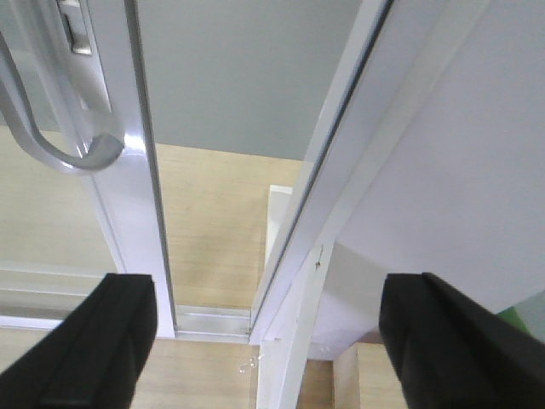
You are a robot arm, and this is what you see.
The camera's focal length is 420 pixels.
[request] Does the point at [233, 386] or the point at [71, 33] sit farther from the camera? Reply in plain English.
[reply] That's the point at [233, 386].
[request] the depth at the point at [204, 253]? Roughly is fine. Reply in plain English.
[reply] It's roughly 1.18 metres from the lens.
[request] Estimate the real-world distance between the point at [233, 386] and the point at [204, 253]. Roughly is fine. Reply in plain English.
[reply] That's roughly 0.35 metres.
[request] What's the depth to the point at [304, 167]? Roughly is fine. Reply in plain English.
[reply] It's 0.53 metres away.
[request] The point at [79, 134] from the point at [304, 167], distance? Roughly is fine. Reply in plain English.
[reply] It comes to 0.26 metres.
